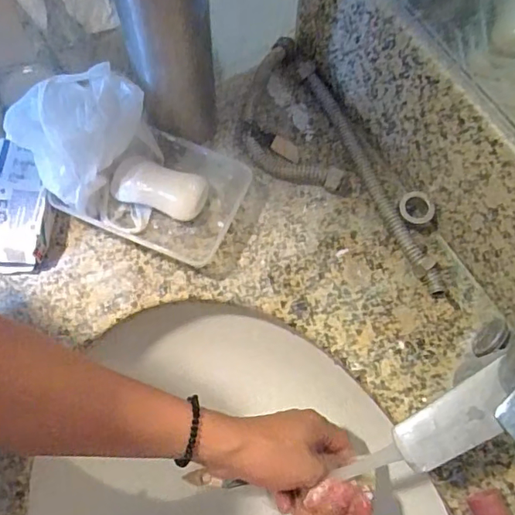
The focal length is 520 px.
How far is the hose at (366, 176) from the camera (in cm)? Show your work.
Opposite edges: (274, 44), (435, 298)
Actual span: about 31.0 cm
Span in pixels = sqrt((435 - 274)^2 + (298 - 44)^2) = 301 px
Depth = focal length * actual span / span in pixels = 520 * 31.0 / 301 = 53.6 cm
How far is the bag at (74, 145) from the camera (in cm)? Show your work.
Opposite edges: (129, 79), (46, 188)
Actual span: about 12.6 cm
Span in pixels = sqrt((129 - 46)^2 + (188 - 79)^2) = 137 px
Depth = focal length * actual span / span in pixels = 520 * 12.6 / 137 = 47.8 cm
